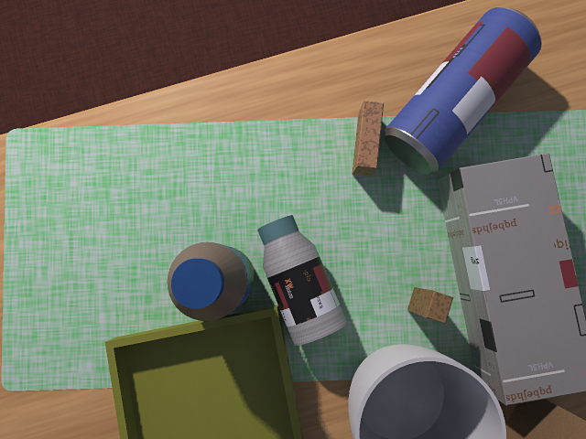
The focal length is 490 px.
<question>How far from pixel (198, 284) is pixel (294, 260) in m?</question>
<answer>around 0.089 m</answer>
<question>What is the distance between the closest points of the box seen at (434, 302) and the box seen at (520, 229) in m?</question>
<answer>around 0.023 m</answer>
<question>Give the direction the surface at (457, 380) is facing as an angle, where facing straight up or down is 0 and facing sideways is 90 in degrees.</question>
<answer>around 84°</answer>
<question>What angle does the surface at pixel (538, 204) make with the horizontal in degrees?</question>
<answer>around 0°</answer>
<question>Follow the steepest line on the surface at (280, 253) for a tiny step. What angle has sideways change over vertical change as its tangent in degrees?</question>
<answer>around 61°</answer>
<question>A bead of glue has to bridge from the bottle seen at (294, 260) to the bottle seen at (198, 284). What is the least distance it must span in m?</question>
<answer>around 0.009 m</answer>
